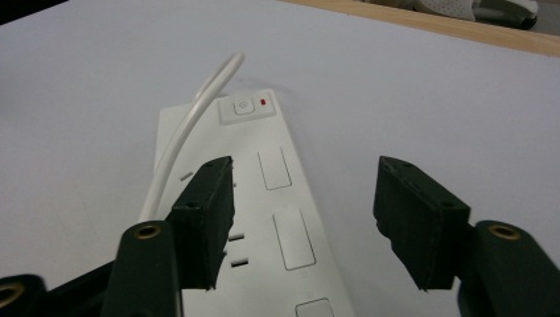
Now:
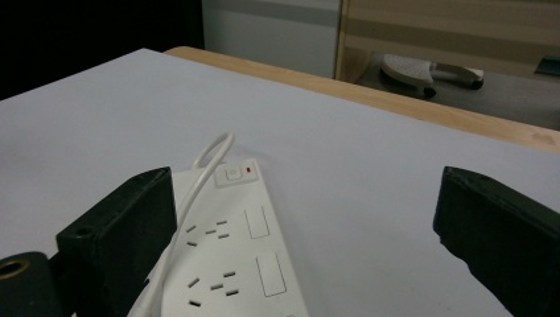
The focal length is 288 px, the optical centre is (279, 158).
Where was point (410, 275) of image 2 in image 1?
hidden
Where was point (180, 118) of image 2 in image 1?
[180, 47]
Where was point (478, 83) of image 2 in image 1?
[530, 21]
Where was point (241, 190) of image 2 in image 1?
[252, 128]
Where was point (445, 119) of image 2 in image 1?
[517, 45]
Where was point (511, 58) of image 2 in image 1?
out of view
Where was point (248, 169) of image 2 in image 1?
[263, 101]
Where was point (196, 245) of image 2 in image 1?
hidden
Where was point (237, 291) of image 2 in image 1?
[246, 260]
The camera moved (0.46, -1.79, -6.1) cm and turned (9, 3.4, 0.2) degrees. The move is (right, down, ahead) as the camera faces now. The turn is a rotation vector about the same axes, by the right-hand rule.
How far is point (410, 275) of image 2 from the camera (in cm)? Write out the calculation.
In image 1: hidden, so can't triangulate
Depth by eye ≈ 21.1 cm
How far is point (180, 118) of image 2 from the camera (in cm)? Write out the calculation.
In image 1: (180, 47)
Lens distortion: small
With the camera's turn undone = (180, 47) rotated by (-9, -3.4, -0.2) degrees = (165, 95)
Parallax in y = 95 − 118 = -23 px
Pixels from centre = 95 − 158 = -63 px
Depth = (focal length × move down − pixels from centre × move ahead) / parallax = (288 × (-1.79) − (-63) × (-6.1)) / (-23) = (-515.52 − 384.3) / (-23) = -899.82 / (-23) = 39.1 cm
